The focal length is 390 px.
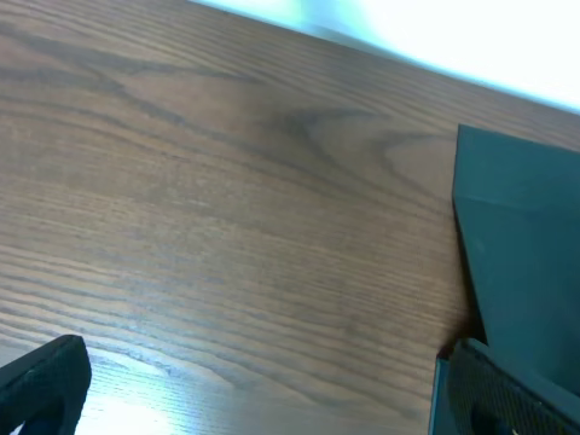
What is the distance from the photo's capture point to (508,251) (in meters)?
0.384

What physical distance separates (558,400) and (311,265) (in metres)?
0.310

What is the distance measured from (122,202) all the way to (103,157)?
45mm

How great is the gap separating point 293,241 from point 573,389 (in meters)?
0.251

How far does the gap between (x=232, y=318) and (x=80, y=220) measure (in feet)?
0.533

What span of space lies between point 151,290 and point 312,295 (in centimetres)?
14.7

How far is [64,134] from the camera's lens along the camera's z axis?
13.59 inches

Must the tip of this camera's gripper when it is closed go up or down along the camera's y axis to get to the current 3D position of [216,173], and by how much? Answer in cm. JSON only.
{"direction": "up", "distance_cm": 7.6}

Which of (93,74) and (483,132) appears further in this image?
(483,132)

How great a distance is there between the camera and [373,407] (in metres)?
0.368

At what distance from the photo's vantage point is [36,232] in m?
0.330

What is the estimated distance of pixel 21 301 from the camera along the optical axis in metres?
0.320

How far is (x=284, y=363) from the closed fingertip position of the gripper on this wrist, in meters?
0.281

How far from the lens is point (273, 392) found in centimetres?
35.2

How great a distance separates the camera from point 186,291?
13.73 inches

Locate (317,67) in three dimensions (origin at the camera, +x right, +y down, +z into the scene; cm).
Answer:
(2.7, -15.4, 40.5)

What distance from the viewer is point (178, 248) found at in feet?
1.156

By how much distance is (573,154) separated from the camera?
45.1cm

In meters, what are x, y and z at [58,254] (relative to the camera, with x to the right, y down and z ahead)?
(-0.204, 0.032, 0.331)

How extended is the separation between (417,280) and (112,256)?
289mm

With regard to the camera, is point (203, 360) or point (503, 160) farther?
point (503, 160)

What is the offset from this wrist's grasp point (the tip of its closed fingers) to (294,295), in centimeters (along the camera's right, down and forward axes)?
(1.0, 3.9, 27.3)

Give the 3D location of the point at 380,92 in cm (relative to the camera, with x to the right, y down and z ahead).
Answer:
(9.3, -13.0, 41.5)

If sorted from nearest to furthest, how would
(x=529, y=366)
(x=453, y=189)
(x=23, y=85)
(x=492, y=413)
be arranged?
(x=492, y=413) → (x=529, y=366) → (x=23, y=85) → (x=453, y=189)

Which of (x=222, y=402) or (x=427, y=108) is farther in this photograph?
(x=427, y=108)

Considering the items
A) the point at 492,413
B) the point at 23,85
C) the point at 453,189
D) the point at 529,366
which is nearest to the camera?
the point at 492,413

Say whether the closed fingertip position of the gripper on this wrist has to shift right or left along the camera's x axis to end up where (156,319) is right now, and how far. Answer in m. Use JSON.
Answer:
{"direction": "left", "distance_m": 0.112}
